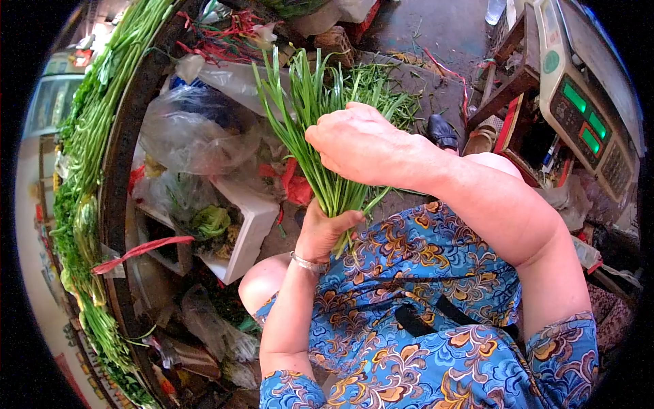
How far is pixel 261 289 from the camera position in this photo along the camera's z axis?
35.0 centimetres

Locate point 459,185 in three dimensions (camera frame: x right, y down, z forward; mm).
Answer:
(111, -18, 163)

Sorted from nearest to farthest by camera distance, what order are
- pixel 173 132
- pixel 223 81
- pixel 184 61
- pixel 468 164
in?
1. pixel 468 164
2. pixel 184 61
3. pixel 223 81
4. pixel 173 132

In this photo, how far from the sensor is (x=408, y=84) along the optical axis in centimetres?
61.3

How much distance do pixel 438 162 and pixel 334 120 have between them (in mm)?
107

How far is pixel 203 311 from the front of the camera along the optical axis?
900 mm

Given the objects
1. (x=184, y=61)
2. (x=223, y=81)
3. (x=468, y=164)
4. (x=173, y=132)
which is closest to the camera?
(x=468, y=164)

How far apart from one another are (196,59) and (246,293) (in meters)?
0.47

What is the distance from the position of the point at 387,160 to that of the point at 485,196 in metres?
0.10

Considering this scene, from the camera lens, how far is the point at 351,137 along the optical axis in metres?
0.19

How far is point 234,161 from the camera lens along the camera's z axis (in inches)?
25.09

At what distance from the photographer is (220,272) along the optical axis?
0.76 meters

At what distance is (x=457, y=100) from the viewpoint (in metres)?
0.57

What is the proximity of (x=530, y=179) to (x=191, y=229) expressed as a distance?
1079mm

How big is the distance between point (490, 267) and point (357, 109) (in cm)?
26.8

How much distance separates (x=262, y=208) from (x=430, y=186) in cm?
63.8

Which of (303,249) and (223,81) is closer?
(303,249)

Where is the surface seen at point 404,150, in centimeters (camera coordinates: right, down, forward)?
(6.2, -4.8, 17.5)

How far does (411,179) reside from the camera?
0.571 feet

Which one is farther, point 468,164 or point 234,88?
point 234,88

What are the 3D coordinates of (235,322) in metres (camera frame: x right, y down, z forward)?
(-0.561, 0.660, 0.946)

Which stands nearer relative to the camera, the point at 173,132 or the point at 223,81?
the point at 223,81

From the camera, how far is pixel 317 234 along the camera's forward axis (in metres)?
0.29
